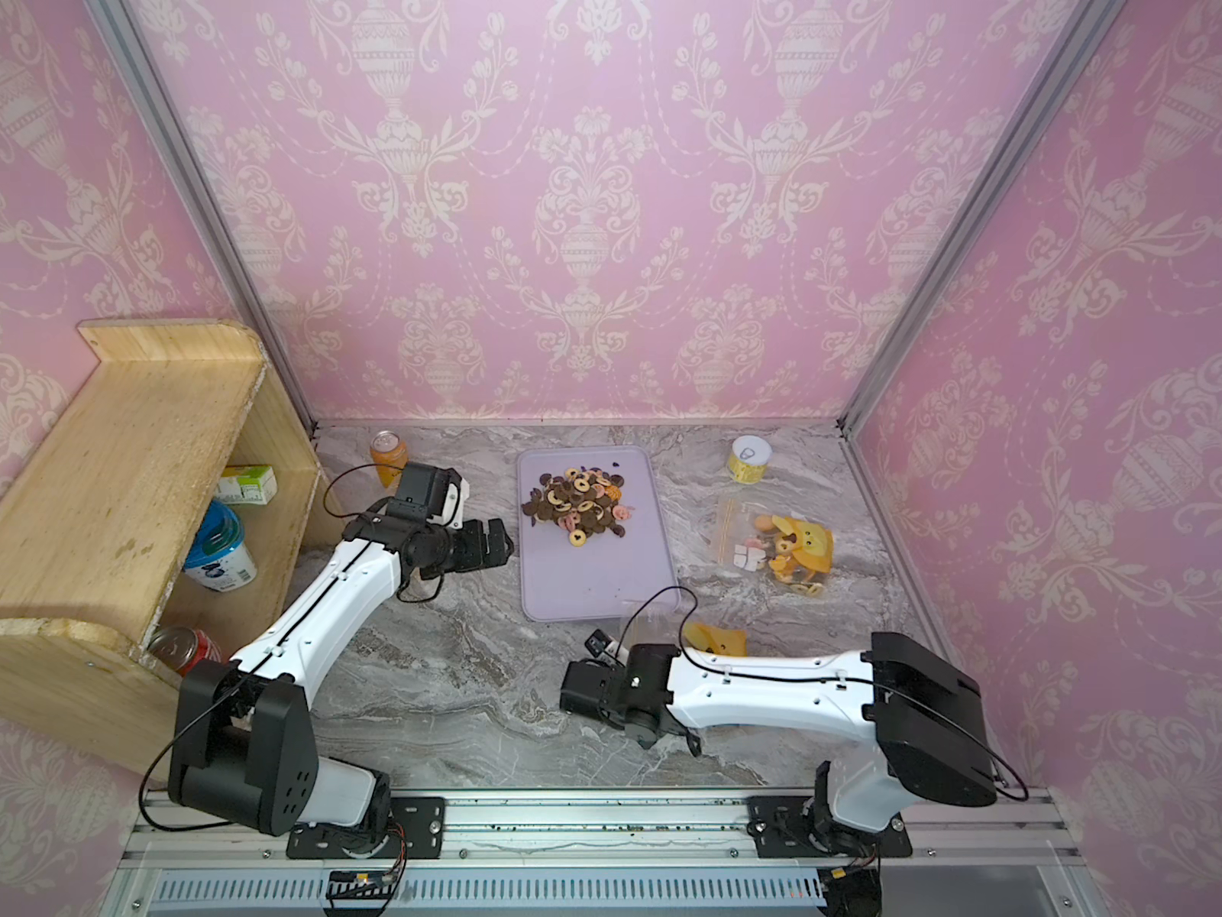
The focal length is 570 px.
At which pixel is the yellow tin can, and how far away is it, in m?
(748, 457), 1.099 m
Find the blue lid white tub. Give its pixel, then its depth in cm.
(218, 560), 68.3 cm
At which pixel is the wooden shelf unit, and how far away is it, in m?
(177, 486), 0.583 m
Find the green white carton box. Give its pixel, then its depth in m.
(252, 484), 0.791 m
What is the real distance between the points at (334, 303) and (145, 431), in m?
0.490
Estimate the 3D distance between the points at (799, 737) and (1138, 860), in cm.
36.9
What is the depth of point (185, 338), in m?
0.683
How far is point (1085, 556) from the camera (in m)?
0.731
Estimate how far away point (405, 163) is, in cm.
85.3
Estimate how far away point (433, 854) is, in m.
0.735
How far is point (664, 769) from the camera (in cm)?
80.2
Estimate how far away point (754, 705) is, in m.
0.500
